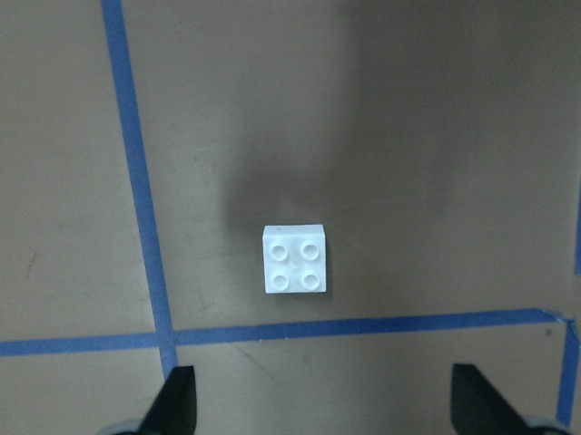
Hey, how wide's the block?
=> 1.2 in.
